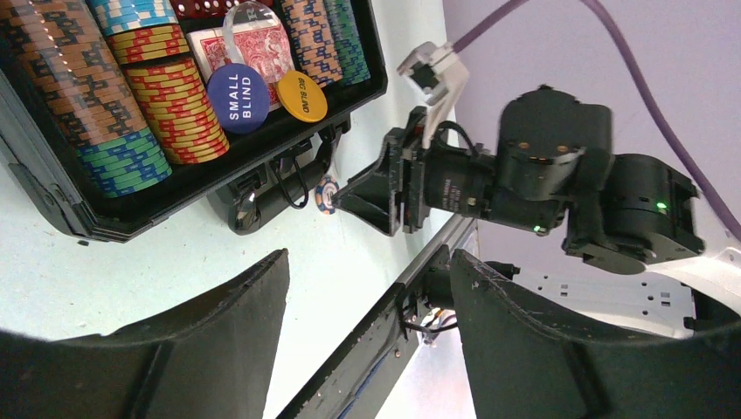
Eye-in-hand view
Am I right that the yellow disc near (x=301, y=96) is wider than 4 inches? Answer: No
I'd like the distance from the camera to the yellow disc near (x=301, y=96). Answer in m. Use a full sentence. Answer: The range from the camera to the yellow disc near (x=301, y=96) is 0.308 meters.
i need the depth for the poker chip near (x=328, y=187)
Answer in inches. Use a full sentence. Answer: The estimated depth of the poker chip near (x=328, y=187) from the camera is 15.7 inches.
